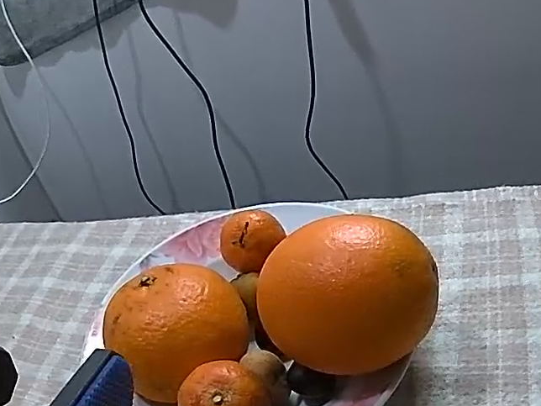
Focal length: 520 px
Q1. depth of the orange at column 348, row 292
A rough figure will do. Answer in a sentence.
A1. The orange at column 348, row 292 lies at roughly 7in from the camera.

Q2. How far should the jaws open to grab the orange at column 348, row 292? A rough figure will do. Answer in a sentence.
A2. The physical width of the orange at column 348, row 292 comes out to 3in.

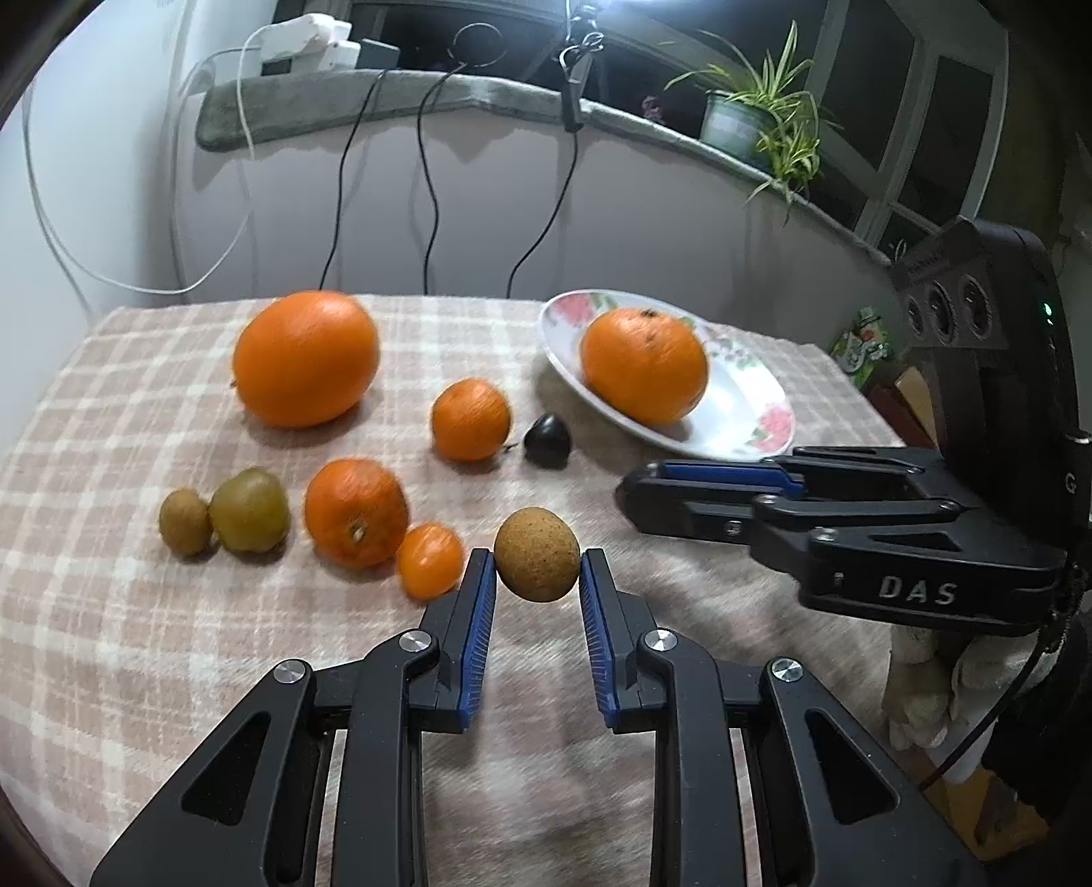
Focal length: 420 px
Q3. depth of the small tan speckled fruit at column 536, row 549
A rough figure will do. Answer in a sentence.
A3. The small tan speckled fruit at column 536, row 549 lies at roughly 4in from the camera.

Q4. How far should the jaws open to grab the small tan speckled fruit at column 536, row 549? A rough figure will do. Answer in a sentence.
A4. The physical width of the small tan speckled fruit at column 536, row 549 comes out to 1in.

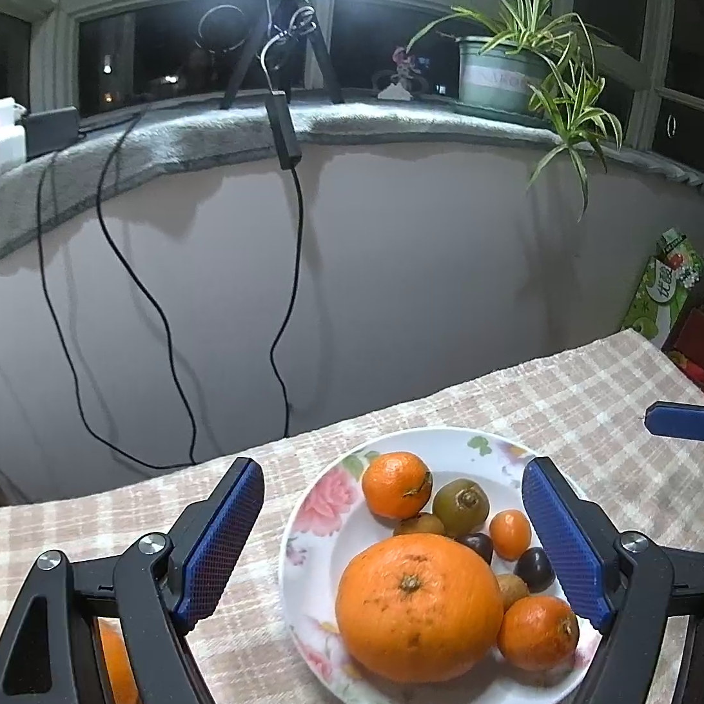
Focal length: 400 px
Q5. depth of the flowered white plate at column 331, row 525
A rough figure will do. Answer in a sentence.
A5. The flowered white plate at column 331, row 525 lies at roughly 8in from the camera.

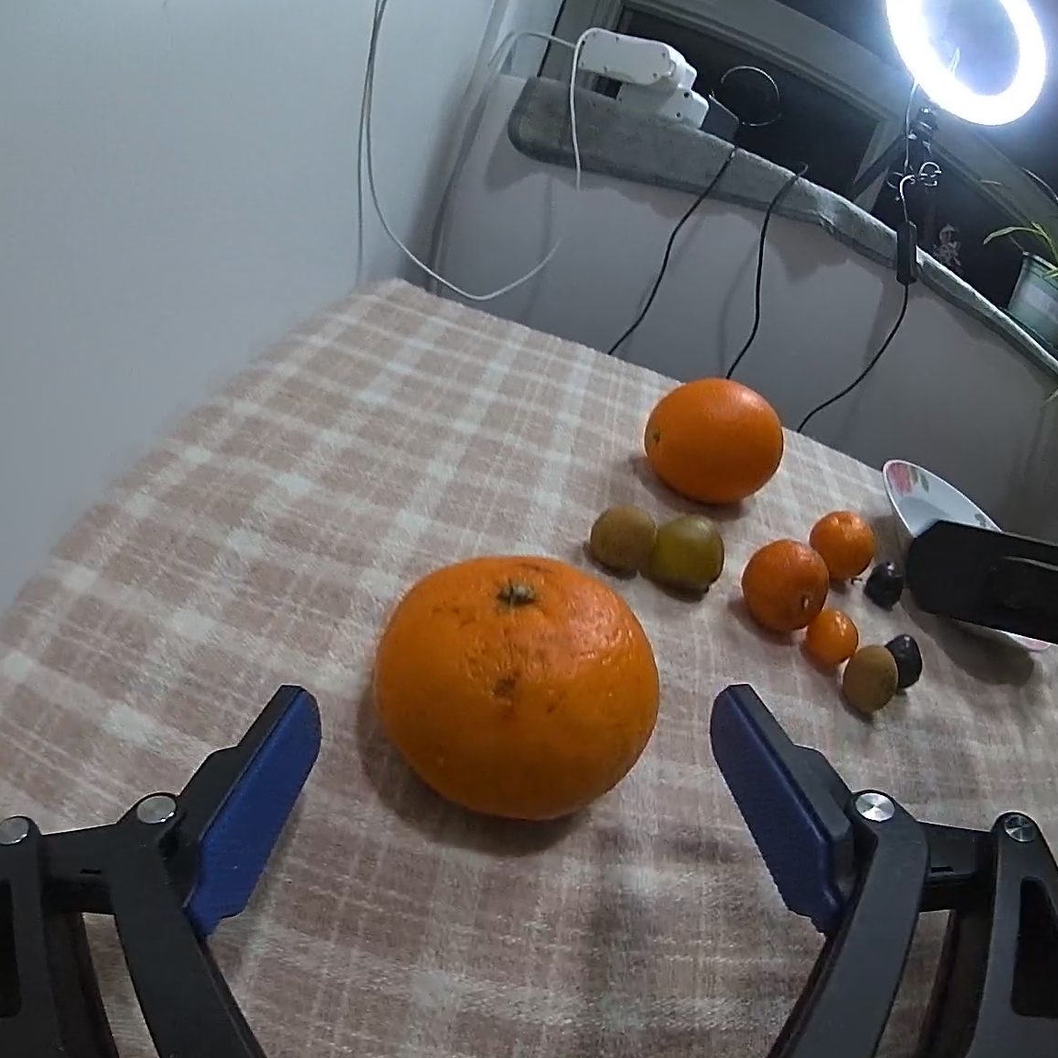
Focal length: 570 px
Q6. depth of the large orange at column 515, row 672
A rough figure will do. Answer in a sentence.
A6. The large orange at column 515, row 672 lies at roughly 5in from the camera.

